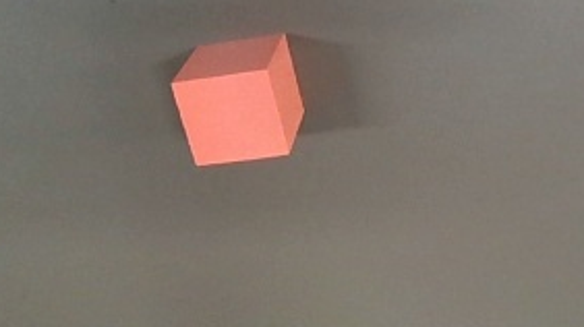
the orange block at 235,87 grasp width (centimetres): 8
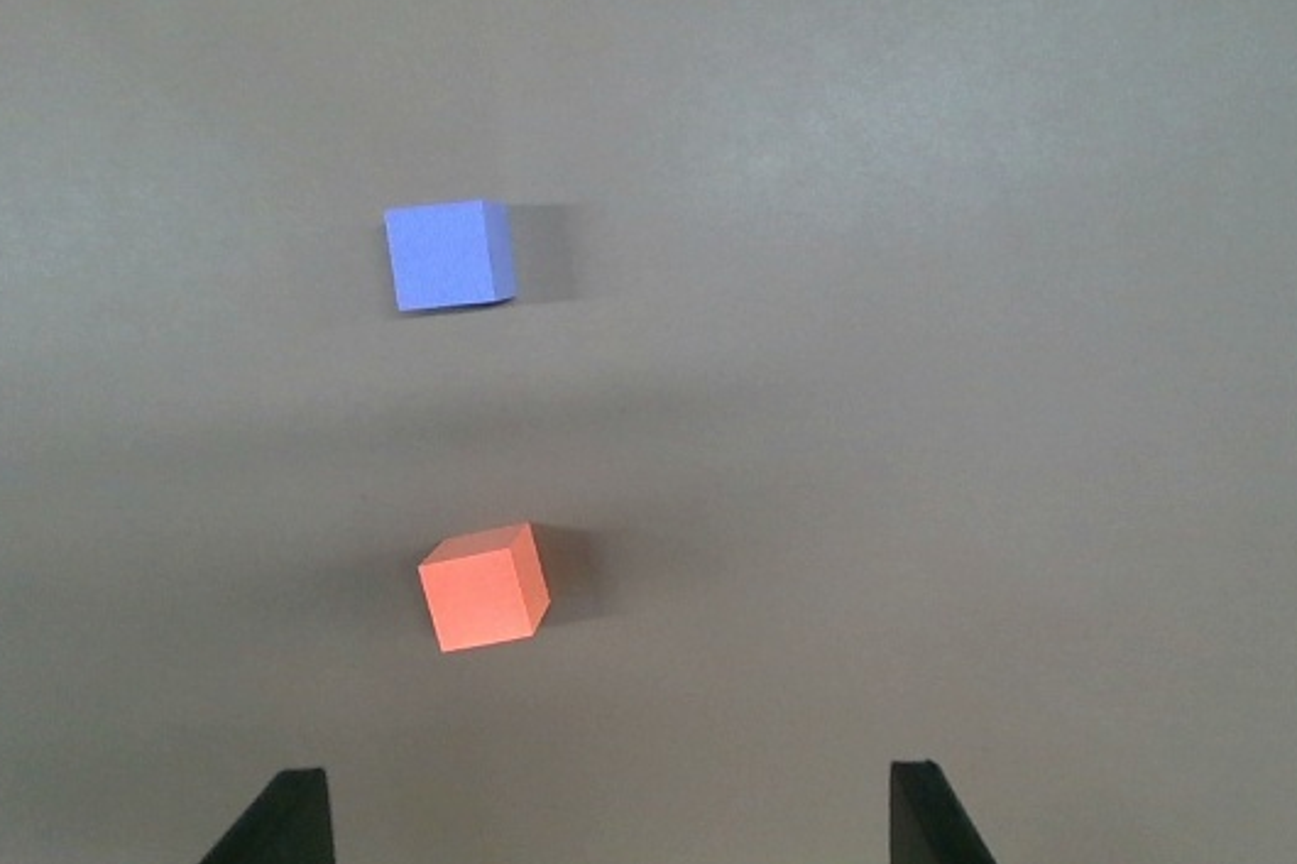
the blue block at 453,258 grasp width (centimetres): 7
